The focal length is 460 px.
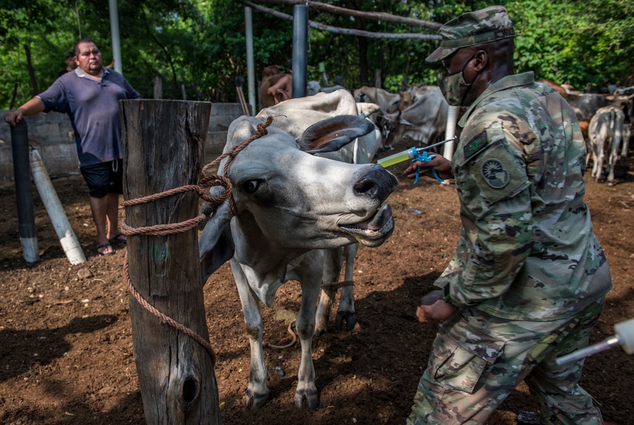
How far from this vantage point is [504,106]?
1824 mm

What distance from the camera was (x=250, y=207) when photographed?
226cm

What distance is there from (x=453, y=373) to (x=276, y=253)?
110 cm

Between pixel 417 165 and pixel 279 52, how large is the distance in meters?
14.5

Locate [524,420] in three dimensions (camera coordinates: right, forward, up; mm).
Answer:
(1268, 2811, -1275)

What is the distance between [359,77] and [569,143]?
2043cm

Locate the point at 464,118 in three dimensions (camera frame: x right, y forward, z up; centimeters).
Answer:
(65, 203, 41)

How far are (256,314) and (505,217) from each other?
1996 mm

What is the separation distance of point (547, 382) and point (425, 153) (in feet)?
4.10

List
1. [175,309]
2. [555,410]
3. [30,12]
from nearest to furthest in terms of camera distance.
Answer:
[175,309] → [555,410] → [30,12]

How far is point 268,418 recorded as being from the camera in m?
2.98

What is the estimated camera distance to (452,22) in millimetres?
2092

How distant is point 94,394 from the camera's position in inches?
124

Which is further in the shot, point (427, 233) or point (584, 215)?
point (427, 233)

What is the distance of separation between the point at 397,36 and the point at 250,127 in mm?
7442

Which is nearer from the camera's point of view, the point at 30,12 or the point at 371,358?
the point at 371,358

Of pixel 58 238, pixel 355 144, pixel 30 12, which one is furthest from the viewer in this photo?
pixel 30 12

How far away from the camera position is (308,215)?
205cm

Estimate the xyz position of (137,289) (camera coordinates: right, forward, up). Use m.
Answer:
(-0.66, 1.69, -0.28)

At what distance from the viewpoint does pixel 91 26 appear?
1573 cm

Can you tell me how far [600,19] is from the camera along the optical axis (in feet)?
32.2

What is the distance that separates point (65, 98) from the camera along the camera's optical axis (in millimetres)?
5109

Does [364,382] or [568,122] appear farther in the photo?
[364,382]
